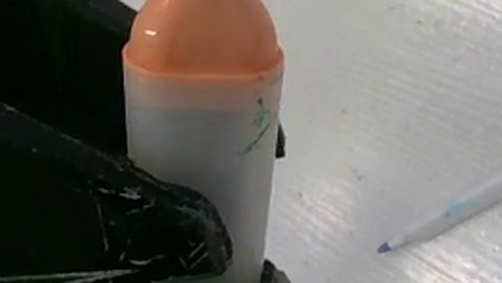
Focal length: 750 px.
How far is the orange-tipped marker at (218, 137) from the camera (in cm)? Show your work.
Real span ≈ 2.4 cm
Opposite edges: (128, 137), (282, 137)
Apparent span = 282 - 128 = 154 px
Distance = focal length · real span / apparent span = 750 · 2.4 / 154 = 11.7 cm
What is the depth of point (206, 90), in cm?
10.6
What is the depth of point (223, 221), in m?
0.121
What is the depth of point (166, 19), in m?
0.102
